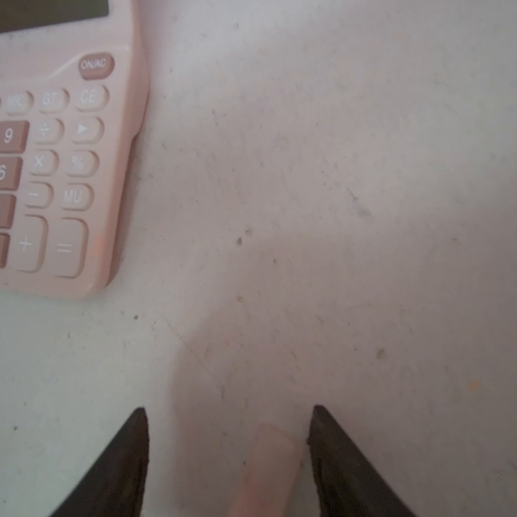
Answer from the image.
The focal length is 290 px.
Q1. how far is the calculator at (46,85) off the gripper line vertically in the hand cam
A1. About 9.4 cm up.

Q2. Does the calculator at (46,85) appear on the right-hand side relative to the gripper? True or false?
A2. False

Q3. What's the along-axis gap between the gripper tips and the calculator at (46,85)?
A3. 9.3 cm.

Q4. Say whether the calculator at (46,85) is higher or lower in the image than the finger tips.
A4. In the image, the calculator at (46,85) appears higher than the finger tips.

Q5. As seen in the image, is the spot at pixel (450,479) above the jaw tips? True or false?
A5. False.

